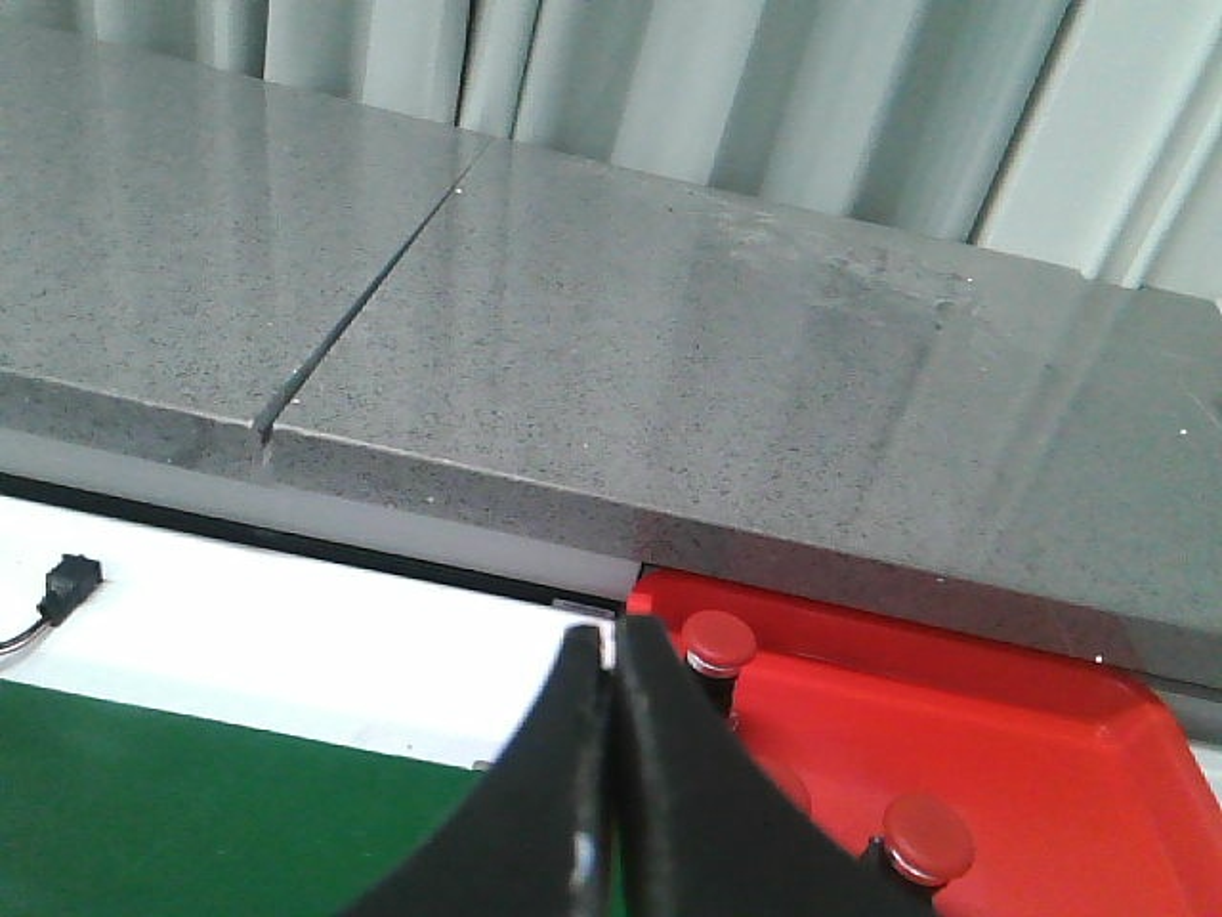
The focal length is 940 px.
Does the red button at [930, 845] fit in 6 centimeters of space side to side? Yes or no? yes
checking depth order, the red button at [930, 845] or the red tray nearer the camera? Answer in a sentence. Looking at the red button at [930, 845] and the red tray, what sits nearer the lens is the red button.
